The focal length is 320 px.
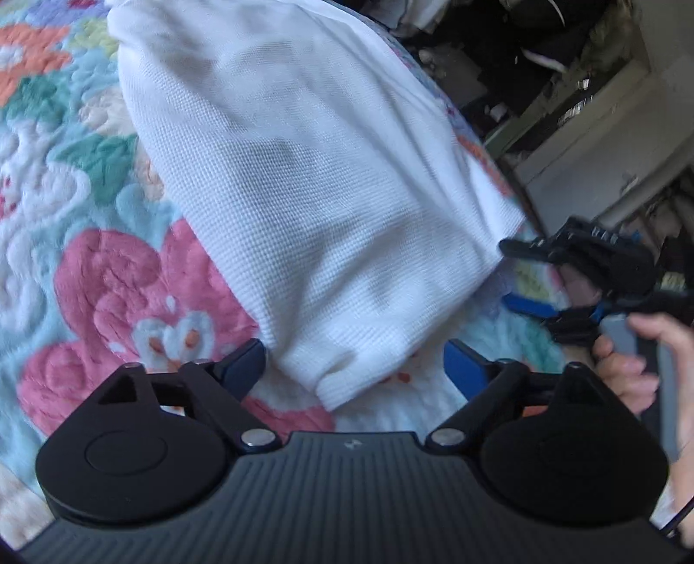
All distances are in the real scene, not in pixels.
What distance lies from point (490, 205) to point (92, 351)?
0.325 metres

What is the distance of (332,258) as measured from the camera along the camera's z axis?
17.1cm

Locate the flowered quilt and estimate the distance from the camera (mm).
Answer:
(122, 278), 123 mm

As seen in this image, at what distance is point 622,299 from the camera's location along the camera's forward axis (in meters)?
0.182

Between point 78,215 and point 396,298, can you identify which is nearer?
point 78,215

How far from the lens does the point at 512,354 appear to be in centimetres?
24.5

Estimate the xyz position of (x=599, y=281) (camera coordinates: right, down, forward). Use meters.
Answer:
(0.188, 0.009, 0.193)

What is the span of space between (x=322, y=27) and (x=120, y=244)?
1.106ft

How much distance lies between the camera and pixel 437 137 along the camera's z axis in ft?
0.998

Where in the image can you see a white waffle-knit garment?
(312, 187)

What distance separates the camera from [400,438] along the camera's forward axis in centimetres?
6.1

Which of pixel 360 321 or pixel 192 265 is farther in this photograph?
pixel 360 321

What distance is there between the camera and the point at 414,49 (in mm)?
1196

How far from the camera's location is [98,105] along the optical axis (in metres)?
0.143

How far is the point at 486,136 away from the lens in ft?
5.929

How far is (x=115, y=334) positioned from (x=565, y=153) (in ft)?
10.770

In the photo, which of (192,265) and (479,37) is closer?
(192,265)

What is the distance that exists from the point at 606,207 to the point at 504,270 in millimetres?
2647

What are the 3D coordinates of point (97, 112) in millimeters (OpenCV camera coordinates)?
(-163, -101, 141)
